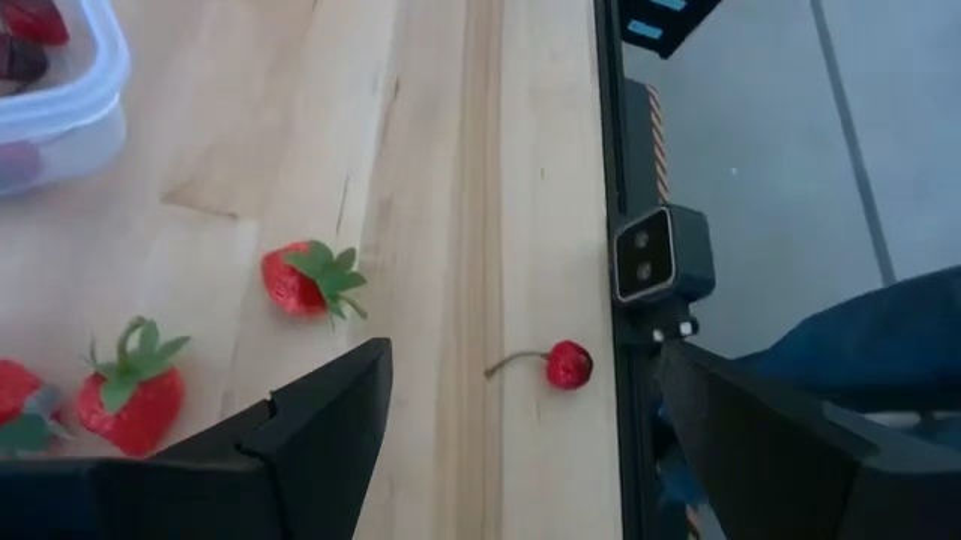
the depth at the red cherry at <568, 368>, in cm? 24.9 centimeters
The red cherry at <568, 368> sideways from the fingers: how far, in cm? 3.2 centimeters to the right
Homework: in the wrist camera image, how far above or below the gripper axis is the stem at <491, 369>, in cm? 7.7 centimeters down
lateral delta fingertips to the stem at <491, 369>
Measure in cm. 0.7 centimeters to the left
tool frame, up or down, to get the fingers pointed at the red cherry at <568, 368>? down
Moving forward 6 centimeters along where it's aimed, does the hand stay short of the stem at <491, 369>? yep
